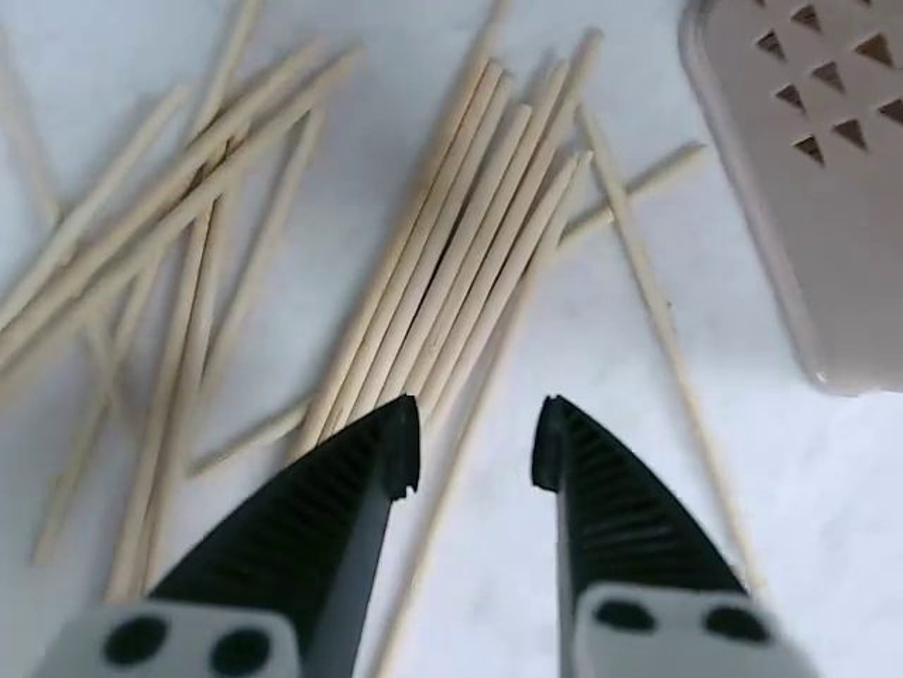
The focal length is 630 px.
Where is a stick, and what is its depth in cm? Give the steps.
Pixel: (607, 175)
Edge pixels: (582, 106), (762, 589)
Size in the image = sqrt((762 - 582)**2 + (589 - 106)**2) = 515 px
Actual size ~ 17.2 cm
Distance from the camera = focal length * actual size / size in the image = 630 * 17.2 / 515 = 21.0 cm
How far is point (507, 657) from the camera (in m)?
0.21
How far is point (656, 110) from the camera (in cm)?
21.0
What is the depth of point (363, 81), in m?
0.20
